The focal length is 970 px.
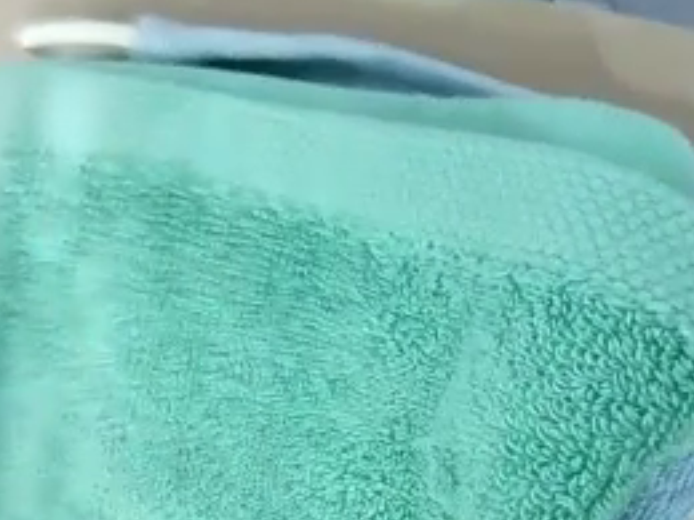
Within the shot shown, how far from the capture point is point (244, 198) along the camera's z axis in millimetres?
175

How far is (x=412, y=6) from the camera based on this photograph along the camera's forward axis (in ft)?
0.663

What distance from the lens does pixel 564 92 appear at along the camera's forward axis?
198 mm

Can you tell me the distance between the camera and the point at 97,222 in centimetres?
18.6

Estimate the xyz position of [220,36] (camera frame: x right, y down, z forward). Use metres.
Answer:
(-0.026, -0.045, 0.192)

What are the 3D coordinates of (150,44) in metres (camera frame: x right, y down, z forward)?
(-0.040, -0.044, 0.191)

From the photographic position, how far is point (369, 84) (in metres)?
0.197

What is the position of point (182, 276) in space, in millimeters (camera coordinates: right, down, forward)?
(-31, 3, 181)

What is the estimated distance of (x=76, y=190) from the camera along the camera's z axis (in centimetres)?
18.7

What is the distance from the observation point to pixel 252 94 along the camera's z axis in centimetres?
17.8

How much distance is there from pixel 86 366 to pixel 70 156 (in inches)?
1.67

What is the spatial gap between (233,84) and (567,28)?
7.1 centimetres

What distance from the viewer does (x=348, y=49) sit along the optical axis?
0.637 ft

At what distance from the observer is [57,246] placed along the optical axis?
0.190 m
